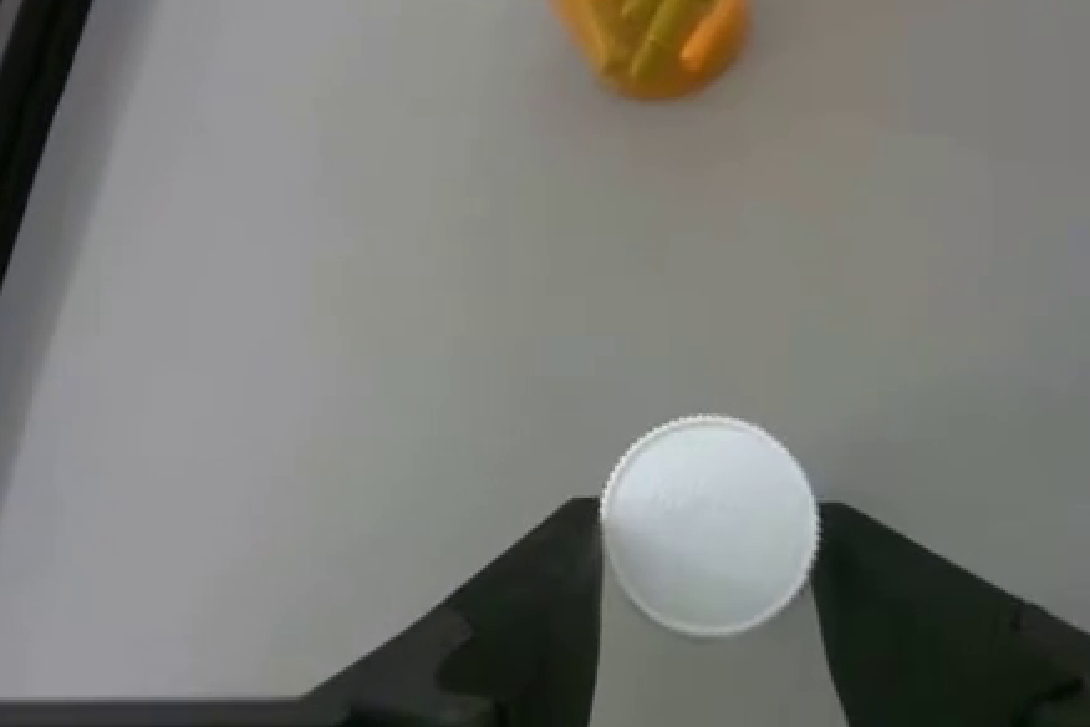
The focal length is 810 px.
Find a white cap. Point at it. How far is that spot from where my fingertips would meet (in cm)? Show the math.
Where the fingertips would meet: at (711, 534), depth ≈ 11.0 cm
White cap: at (710, 506), depth ≈ 9.3 cm
Ahead = object depth - fingertip depth = 9.3 - 11.0 = -1.7 cm
Right of the fingertips ≈ -0.2 cm
Down from the fingertips ≈ -0.6 cm
Total distance = √(ahead² + right² + down²) = √((-1.7)² + (-0.2)² + (-0.6)²) = 1.8 cm
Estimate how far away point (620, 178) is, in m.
0.167
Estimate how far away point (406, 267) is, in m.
0.174
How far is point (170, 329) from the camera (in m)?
0.184
